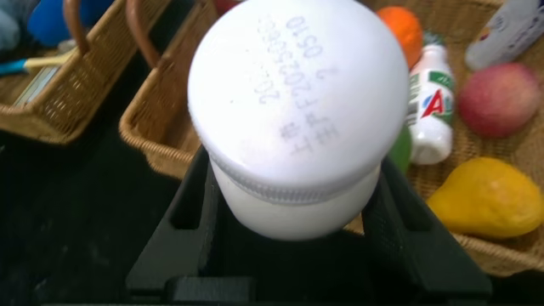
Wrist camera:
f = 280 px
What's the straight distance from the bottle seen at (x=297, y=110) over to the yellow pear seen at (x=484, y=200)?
0.245 m
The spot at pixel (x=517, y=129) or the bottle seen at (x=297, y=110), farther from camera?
the spot at pixel (x=517, y=129)
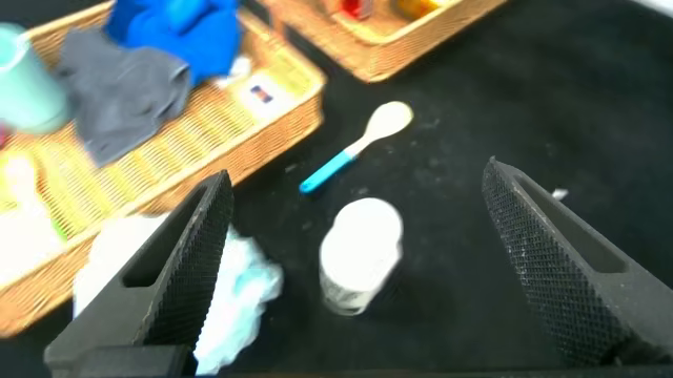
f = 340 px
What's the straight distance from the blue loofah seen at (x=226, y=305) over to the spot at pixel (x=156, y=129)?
0.265 m
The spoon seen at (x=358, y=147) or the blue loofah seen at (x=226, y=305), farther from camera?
the spoon
